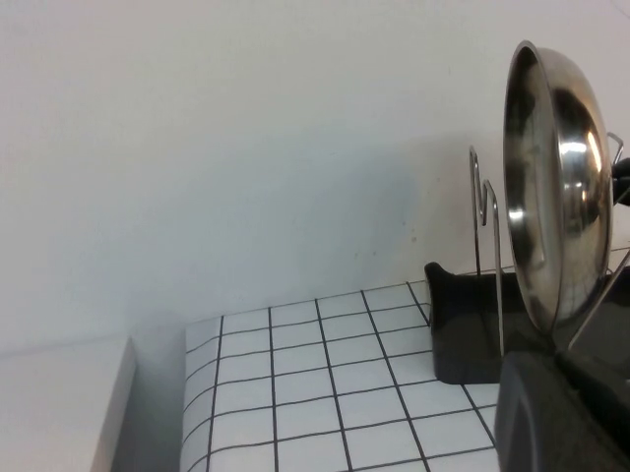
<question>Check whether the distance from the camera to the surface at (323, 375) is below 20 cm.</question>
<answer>No.</answer>
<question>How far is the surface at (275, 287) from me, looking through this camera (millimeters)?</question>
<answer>Approximately 628 mm.</answer>
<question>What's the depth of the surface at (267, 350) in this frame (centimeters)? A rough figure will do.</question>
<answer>Approximately 56 cm.</answer>
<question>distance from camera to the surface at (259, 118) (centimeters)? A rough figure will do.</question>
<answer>Approximately 55 cm.</answer>
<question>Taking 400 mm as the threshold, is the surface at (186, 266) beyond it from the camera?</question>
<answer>Yes.</answer>
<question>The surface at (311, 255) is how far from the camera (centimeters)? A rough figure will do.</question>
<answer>Approximately 62 cm.</answer>
